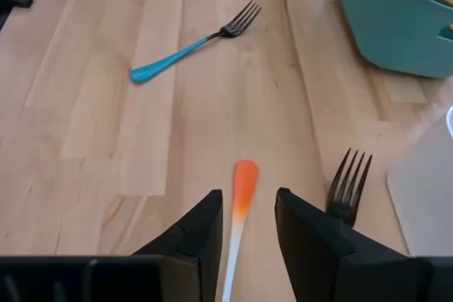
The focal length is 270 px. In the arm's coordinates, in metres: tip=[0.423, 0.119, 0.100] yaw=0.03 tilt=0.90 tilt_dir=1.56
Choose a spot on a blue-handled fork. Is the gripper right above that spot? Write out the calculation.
Blue-handled fork: at (232, 29)
Going straight down, the gripper lands at: (232, 251)
Offset right in the image ≈ 0.001 m
Offset up in the image ≈ 0.248 m
Image right, in the arm's axes = (cos(yaw), sin(yaw)) = (cos(0.03), sin(0.03)) = (1.000, 0.030)
Image up, in the arm's axes = (-sin(yaw), cos(yaw)) = (-0.030, 1.000)
Move = offset right × image right + offset up × image up = 0.001 × (1.000, 0.030) + 0.248 × (-0.030, 1.000) = (-0.006, 0.248) m
Goal = tip + move = (0.423, 0.119) + (-0.006, 0.248) = (0.417, 0.367) m
Length of the move = √((-0.006)² + 0.248²) = 0.248 m
Lined up (within 0.02 m)? 0.248 ≥ 0.02, so no
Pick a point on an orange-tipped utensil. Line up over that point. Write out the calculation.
Orange-tipped utensil: at (246, 172)
Going straight down, the gripper lands at: (232, 251)
Offset right in the image ≈ 0.012 m
Offset up in the image ≈ 0.065 m
Image right, in the arm's axes = (cos(yaw), sin(yaw)) = (cos(0.03), sin(0.03)) = (1.000, 0.030)
Image up, in the arm's axes = (-sin(yaw), cos(yaw)) = (-0.030, 1.000)
Move = offset right × image right + offset up × image up = 0.012 × (1.000, 0.030) + 0.065 × (-0.030, 1.000) = (0.010, 0.065) m
Goal = tip + move = (0.423, 0.119) + (0.010, 0.065) = (0.433, 0.184) m
Length of the move = √(0.010² + 0.065²) = 0.066 m
Already lined up (within 0.02 m)? 0.066 ≥ 0.02, so no
